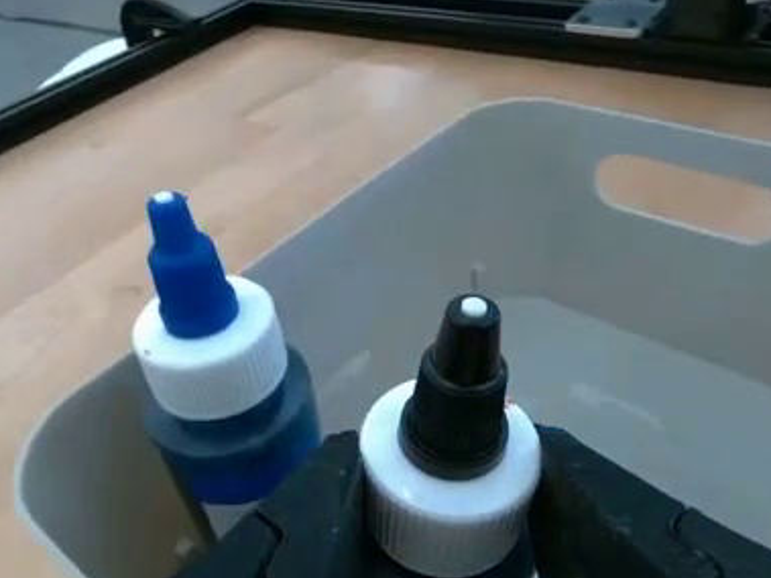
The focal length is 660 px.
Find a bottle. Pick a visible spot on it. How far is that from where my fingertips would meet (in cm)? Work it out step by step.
Where the fingertips would meet: pixel (438, 448), depth ≈ 11.0 cm
Bottle: pixel (230, 416), depth ≈ 11.9 cm
Ahead = object depth - fingertip depth = 11.9 - 11.0 = 0.9 cm
Right of the fingertips ≈ -3.6 cm
Down from the fingertips ≈ -0.4 cm
Distance = √(ahead² + right² + down²) = √(0.9² + (-3.6)² + (-0.4)²) = 3.7 cm
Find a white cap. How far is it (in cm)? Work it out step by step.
Position in the image: (446, 522)
Edge pixels: (365, 465), (527, 504)
Apparent size = √((527 - 365)² + (504 - 465)²) = 167 px
True size ≈ 2.3 cm
Distance from the camera = focal length × true size / apparent size = 660 × 2.3 / 167 = 9.1 cm
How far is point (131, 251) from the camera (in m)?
0.329
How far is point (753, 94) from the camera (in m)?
0.393
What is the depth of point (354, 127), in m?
0.411
